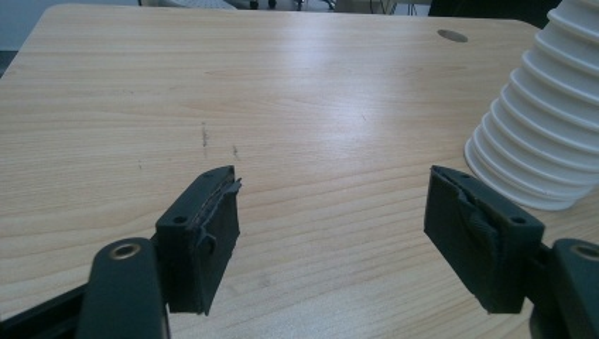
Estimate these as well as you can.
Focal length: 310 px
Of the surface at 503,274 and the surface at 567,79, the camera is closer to the surface at 503,274.
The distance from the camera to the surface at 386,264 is 7 inches.
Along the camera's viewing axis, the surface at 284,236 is 7 inches out.
